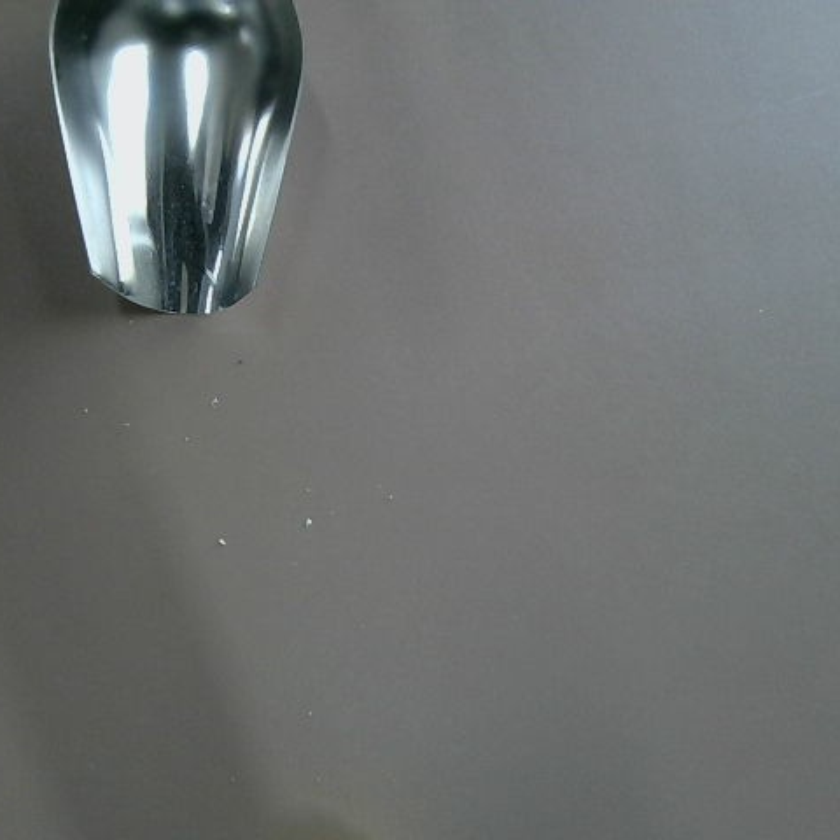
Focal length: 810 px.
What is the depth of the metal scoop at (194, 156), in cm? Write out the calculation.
Real size: about 8.7 cm
Endpoints: (67, 156), (284, 156)
Apparent size = 284 - 67 = 217 px
Depth = focal length * real size / apparent size = 810 * 8.7 / 217 = 32.5 cm
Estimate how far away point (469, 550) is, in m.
0.362
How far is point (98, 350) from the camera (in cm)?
35.2
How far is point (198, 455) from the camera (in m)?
0.356
